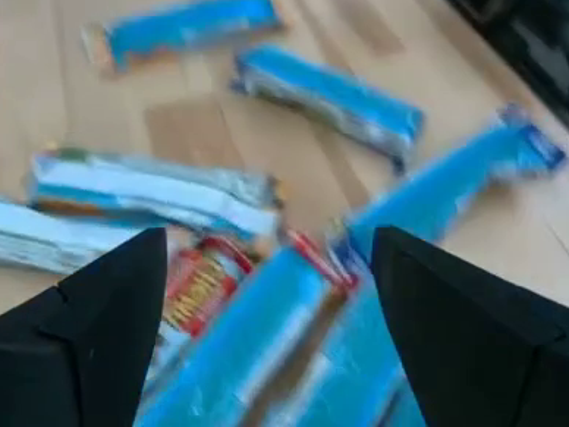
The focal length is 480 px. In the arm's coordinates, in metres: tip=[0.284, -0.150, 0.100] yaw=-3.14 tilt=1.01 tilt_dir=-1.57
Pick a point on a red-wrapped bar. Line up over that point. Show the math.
Red-wrapped bar: at (203, 283)
Where the gripper would land: (254, 364)
Gap right in the image ≈ -0.021 m
Gap up in the image ≈ 0.034 m
Image right, in the arm's axes = (cos(yaw), sin(yaw)) = (cos(-3.14), sin(-3.14)) = (-1.000, -0.002)
Image up, in the arm's axes = (-sin(yaw), cos(yaw)) = (0.002, -1.000)
Move = gap right × image right + gap up × image up = -0.021 × (-1.000, -0.002) + 0.034 × (0.002, -1.000) = (0.021, -0.034) m
New position = tip + move = (0.284, -0.150) + (0.021, -0.034) = (0.305, -0.184) m
Distance to move = √(0.021² + (-0.034)²) = 0.040 m
Lined up already (within 0.02 m)? 0.040 ≥ 0.02, so no
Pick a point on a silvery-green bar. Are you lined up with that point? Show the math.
Silvery-green bar: at (147, 185)
Where the gripper would land: (254, 364)
Gap right in the image ≈ -0.049 m
Gap up in the image ≈ 0.083 m
Image right, in the arm's axes = (cos(yaw), sin(yaw)) = (cos(-3.14), sin(-3.14)) = (-1.000, -0.002)
Image up, in the arm's axes = (-sin(yaw), cos(yaw)) = (0.002, -1.000)
Move = gap right × image right + gap up × image up = -0.049 × (-1.000, -0.002) + 0.083 × (0.002, -1.000) = (0.049, -0.083) m
New position = tip + move = (0.284, -0.150) + (0.049, -0.083) = (0.333, -0.233) m
Distance to move = √(0.049² + (-0.083)²) = 0.096 m
Lined up (within 0.02 m)? 0.096 ≥ 0.02, so no
